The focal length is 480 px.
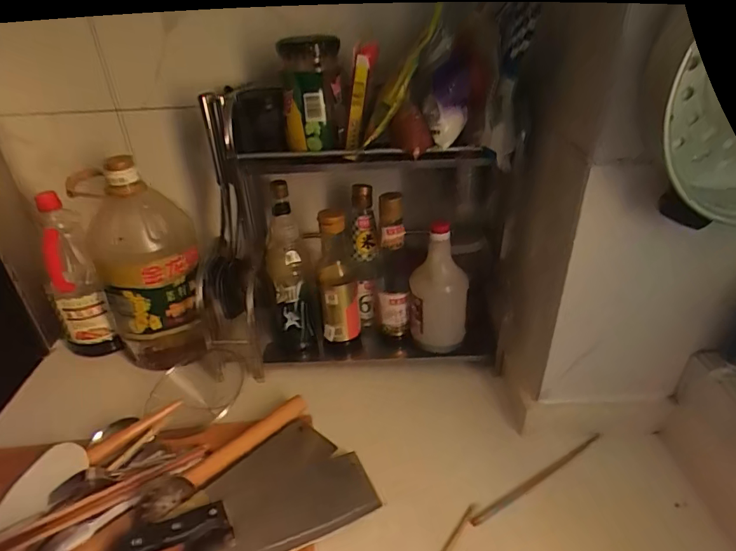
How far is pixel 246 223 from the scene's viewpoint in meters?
0.835

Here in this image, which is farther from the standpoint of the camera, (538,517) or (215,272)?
(215,272)

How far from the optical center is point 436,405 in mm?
744

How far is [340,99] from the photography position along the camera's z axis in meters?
0.634

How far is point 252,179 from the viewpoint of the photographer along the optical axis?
0.690 meters

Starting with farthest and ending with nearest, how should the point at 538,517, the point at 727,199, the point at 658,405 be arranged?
the point at 658,405
the point at 538,517
the point at 727,199

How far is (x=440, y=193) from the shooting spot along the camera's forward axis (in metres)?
0.827

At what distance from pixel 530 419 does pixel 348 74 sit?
0.533 metres

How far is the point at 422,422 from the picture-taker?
734 millimetres

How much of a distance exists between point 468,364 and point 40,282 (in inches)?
27.77

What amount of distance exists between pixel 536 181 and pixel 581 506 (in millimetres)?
425

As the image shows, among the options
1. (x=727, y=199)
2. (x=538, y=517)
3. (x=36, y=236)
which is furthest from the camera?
(x=36, y=236)

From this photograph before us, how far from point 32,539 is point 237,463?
0.727 feet

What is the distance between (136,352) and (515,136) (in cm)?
66.6

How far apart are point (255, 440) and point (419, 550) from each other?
254mm

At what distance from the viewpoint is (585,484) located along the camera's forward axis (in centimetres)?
60.9

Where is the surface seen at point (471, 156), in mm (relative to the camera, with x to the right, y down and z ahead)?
(142, -163, 659)

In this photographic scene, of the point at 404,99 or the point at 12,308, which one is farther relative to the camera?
the point at 12,308

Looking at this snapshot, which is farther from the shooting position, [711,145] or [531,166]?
[531,166]

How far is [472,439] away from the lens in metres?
0.702

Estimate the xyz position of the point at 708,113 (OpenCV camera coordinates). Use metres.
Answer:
(0.320, -0.153, 0.454)

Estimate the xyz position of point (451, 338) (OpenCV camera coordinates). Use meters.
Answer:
(0.132, 0.099, 0.763)

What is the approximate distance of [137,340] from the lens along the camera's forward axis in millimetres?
770
